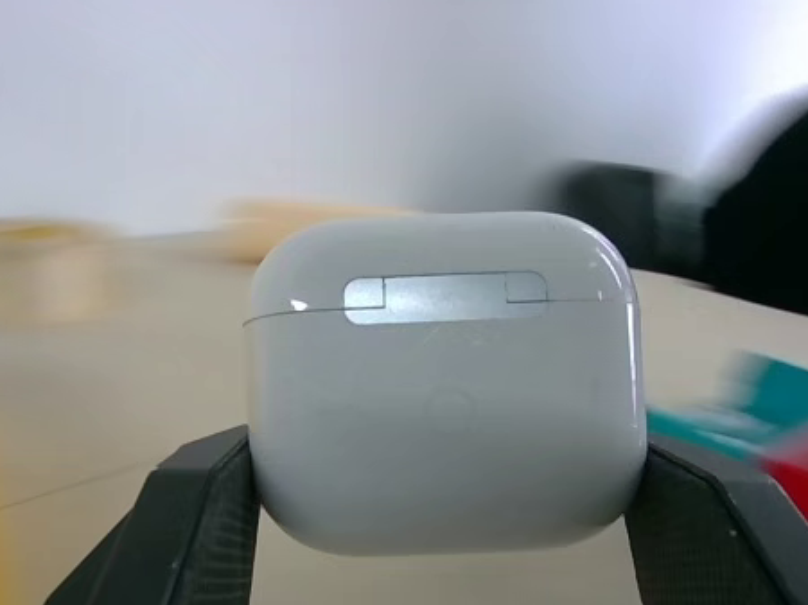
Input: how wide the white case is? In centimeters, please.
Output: roughly 5.0 centimetres
